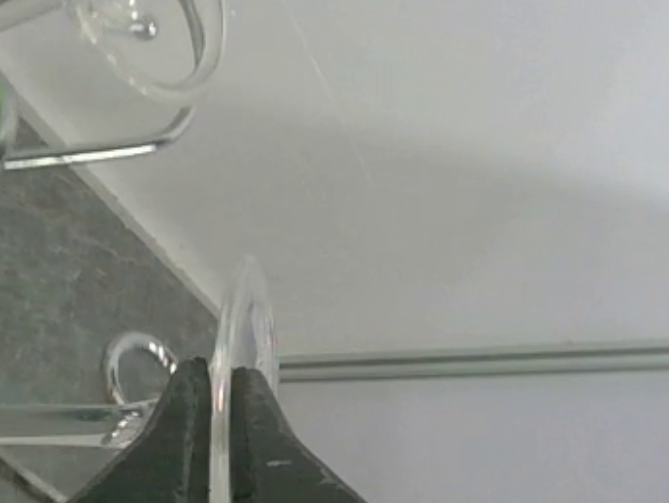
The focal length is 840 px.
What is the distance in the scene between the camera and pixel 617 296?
2.961 feet

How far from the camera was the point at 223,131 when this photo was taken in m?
0.716

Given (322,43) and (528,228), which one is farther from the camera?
(528,228)

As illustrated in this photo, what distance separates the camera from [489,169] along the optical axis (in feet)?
2.423

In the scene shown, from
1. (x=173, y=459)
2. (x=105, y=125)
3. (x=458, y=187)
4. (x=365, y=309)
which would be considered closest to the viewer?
(x=173, y=459)

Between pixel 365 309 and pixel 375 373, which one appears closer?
pixel 365 309

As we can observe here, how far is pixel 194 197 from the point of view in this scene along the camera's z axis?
2.637 ft

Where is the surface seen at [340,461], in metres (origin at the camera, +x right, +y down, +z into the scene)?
(0.005, 0.262, 1.048)

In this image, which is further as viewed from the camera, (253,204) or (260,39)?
(253,204)

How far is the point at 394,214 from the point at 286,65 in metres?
0.213

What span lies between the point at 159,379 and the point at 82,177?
234mm

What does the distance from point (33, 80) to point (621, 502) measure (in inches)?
28.92

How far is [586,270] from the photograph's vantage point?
867mm

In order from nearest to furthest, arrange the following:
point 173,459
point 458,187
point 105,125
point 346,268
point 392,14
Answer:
point 173,459, point 392,14, point 105,125, point 458,187, point 346,268

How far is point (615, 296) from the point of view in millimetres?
902

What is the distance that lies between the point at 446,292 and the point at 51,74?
47.5cm

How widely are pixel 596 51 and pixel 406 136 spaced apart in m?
0.161

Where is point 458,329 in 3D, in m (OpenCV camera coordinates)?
(0.141, 0.091, 0.994)

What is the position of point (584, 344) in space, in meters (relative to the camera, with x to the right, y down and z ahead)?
(0.285, 0.109, 1.004)

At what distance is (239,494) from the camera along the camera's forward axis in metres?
0.091

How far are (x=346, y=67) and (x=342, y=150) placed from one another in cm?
10.1

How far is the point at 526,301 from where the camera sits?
3.042ft

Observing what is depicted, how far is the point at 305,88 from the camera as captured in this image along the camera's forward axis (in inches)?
26.15
